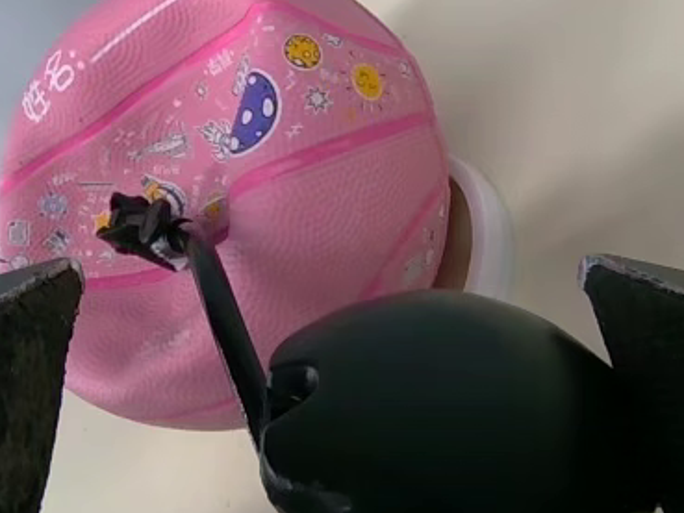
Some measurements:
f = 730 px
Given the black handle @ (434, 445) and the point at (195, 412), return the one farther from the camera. Farther: the point at (195, 412)
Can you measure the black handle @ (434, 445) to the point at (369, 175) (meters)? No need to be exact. ~0.13 meters
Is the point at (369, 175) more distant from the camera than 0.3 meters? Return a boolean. False
